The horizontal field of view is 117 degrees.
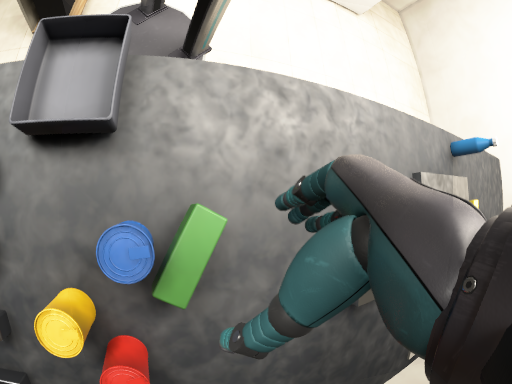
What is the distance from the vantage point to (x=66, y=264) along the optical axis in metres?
0.281

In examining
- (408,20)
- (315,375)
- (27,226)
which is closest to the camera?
(27,226)

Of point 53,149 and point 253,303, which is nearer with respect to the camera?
point 53,149

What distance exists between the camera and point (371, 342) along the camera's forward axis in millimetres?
512

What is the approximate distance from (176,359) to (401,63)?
3.097 metres

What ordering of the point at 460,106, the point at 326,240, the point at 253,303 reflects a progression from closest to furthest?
the point at 326,240
the point at 253,303
the point at 460,106

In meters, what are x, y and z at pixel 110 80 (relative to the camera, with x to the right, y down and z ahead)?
(-0.226, -0.173, 0.318)

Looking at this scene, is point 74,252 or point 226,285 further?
point 226,285

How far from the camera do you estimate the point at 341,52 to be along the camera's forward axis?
5.917 ft

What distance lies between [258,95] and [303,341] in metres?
0.475

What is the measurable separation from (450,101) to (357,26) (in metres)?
1.317

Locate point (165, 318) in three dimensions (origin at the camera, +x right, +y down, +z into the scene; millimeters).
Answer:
(-139, 194, 334)

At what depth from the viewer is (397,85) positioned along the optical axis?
2.117 meters

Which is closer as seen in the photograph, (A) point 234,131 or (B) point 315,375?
(A) point 234,131

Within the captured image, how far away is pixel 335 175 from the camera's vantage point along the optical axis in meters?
0.113

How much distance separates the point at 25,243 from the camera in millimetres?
254

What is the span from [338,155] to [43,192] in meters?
0.529

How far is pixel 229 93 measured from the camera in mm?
403

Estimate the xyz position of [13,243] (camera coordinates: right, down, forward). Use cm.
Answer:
(-36.1, 7.7, 24.4)

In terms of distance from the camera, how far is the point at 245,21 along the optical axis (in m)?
1.453

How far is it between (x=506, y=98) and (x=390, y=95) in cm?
129.6

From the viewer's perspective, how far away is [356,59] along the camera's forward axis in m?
1.876

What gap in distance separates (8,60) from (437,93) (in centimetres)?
382.9
